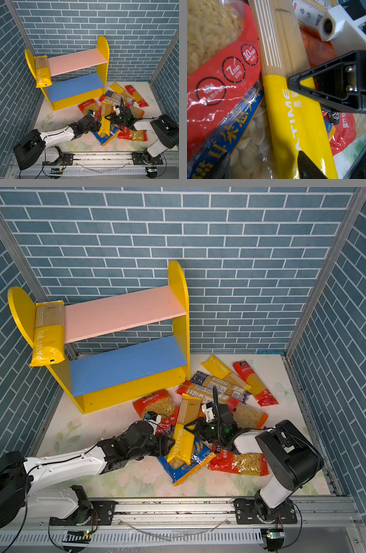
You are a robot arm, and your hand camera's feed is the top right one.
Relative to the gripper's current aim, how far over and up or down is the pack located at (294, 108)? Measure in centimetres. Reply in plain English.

Just 3.7 centimeters right and 2.6 centimeters up.

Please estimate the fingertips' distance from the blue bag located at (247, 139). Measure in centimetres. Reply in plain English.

Close to 2.4 centimeters.

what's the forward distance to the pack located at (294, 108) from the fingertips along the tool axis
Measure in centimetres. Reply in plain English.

About 3.6 centimeters, forward only.

